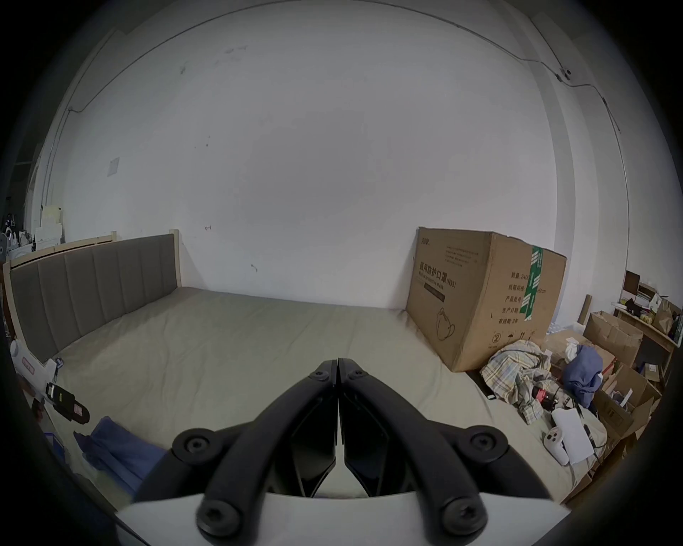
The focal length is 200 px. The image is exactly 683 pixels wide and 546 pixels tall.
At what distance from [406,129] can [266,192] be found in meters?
0.891

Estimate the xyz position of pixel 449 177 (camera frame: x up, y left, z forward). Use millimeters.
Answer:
(575, -644, 1011)

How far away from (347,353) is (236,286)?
32.99 inches

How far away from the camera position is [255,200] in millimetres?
1035

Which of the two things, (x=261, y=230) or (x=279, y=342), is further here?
(x=261, y=230)

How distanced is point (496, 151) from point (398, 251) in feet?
3.394

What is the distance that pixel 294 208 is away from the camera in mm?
1053

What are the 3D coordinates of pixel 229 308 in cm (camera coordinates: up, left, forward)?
(-17.7, 56.7, 91.2)

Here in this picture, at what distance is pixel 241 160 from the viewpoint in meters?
0.976

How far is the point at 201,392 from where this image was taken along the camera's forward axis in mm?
389

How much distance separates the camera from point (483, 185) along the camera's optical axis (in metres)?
1.008

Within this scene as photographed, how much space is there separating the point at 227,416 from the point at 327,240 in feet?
3.053

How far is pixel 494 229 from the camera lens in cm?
106.9

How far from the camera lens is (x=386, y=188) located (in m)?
1.036

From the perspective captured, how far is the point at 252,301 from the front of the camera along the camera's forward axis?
104.4 cm

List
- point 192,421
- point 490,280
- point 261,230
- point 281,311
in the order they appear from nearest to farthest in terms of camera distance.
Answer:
point 192,421
point 490,280
point 281,311
point 261,230

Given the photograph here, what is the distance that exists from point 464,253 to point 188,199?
153.9 cm

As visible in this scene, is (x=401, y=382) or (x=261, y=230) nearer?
(x=401, y=382)

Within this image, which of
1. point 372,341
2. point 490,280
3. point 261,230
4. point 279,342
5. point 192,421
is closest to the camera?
point 192,421

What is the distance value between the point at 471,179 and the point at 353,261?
2.993 ft

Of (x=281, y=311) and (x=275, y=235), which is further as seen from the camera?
(x=275, y=235)

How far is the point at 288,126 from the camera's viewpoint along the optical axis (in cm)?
93.8

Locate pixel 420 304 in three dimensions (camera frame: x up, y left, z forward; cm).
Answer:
(-15.7, -40.5, 98.0)
